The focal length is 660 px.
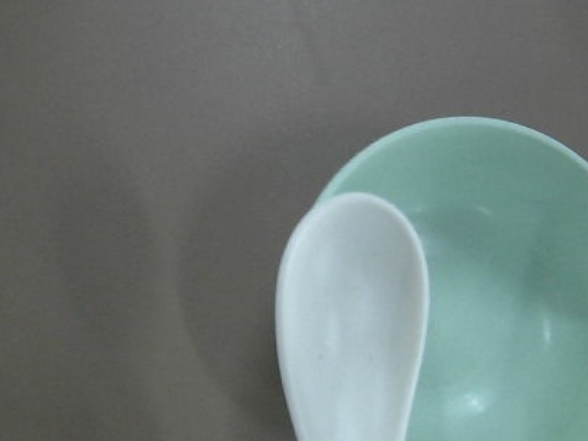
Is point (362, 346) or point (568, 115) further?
point (568, 115)

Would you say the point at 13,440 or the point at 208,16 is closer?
the point at 13,440

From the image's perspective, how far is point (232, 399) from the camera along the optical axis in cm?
25.0

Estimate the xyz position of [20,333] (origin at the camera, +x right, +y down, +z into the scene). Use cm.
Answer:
(-9.9, 4.1, 24.3)

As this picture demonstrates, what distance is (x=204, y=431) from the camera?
0.245m

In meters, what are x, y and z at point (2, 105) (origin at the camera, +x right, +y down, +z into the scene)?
(-0.113, -0.044, 0.261)

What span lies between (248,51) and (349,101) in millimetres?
48

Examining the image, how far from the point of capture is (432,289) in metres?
0.268

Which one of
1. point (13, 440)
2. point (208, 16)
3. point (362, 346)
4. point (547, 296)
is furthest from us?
point (208, 16)

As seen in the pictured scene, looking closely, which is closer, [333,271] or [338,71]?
[333,271]

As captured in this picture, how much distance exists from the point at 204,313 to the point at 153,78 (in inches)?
3.87

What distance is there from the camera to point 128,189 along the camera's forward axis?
0.859ft

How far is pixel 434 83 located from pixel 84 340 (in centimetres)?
18.3

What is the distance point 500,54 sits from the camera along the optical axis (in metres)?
0.306

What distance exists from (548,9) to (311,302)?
0.756ft

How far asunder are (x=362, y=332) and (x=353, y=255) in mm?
20

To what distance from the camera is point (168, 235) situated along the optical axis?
260mm

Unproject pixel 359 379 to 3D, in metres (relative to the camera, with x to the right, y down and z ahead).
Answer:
(0.015, 0.037, 0.152)

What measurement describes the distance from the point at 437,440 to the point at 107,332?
131mm

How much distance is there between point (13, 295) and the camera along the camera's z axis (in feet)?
0.806

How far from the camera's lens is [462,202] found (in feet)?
0.848

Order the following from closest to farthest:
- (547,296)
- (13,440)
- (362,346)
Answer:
(362,346), (13,440), (547,296)

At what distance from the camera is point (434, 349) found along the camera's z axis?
0.861 feet
